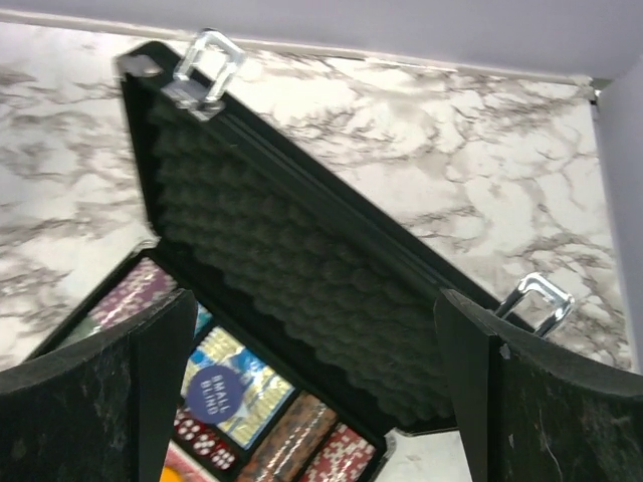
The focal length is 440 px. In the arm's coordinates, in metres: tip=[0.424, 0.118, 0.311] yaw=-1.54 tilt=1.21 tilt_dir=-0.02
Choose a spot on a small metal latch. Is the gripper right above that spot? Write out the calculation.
Small metal latch: pixel (197, 99)
Where the gripper would land: (290, 356)
Error right in the image ≈ -0.056 m
Error up in the image ≈ 0.108 m
Image right, in the arm's axes = (cos(yaw), sin(yaw)) = (cos(-1.54), sin(-1.54)) = (0.031, -1.000)
Image up, in the arm's axes = (-sin(yaw), cos(yaw)) = (1.000, 0.031)
Move = error right * image right + error up * image up = -0.056 * (0.031, -1.000) + 0.108 * (1.000, 0.031) = (0.106, 0.059) m
Goal = tip + move = (0.424, 0.118) + (0.106, 0.059) = (0.530, 0.177) m
Length of the move = sqrt(0.106^2 + 0.059^2) = 0.121 m
Lined up (within 0.02 m)? 0.121 >= 0.02, so no
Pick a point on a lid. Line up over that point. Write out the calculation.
Lid: pixel (259, 220)
Where the gripper would land: (290, 356)
Error right in the image ≈ -0.027 m
Error up in the image ≈ 0.077 m
Image right, in the arm's axes = (cos(yaw), sin(yaw)) = (cos(-1.54), sin(-1.54)) = (0.031, -1.000)
Image up, in the arm's axes = (-sin(yaw), cos(yaw)) = (1.000, 0.031)
Move = error right * image right + error up * image up = -0.027 * (0.031, -1.000) + 0.077 * (1.000, 0.031) = (0.076, 0.029) m
Goal = tip + move = (0.424, 0.118) + (0.076, 0.029) = (0.500, 0.147) m
Length of the move = sqrt(0.076^2 + 0.029^2) = 0.081 m
Lined up to begin with (within 0.02 m)? 0.081 >= 0.02, so no
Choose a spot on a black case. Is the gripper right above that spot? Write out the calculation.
Black case: pixel (292, 171)
Where the gripper would land: (290, 356)
Error right in the image ≈ -0.008 m
Error up in the image ≈ 0.076 m
Image right, in the arm's axes = (cos(yaw), sin(yaw)) = (cos(-1.54), sin(-1.54)) = (0.031, -1.000)
Image up, in the arm's axes = (-sin(yaw), cos(yaw)) = (1.000, 0.031)
Move = error right * image right + error up * image up = -0.008 * (0.031, -1.000) + 0.076 * (1.000, 0.031) = (0.076, 0.010) m
Goal = tip + move = (0.424, 0.118) + (0.076, 0.010) = (0.500, 0.128) m
Length of the move = sqrt(0.076^2 + 0.010^2) = 0.077 m
Lined up (within 0.02 m)? 0.077 >= 0.02, so no
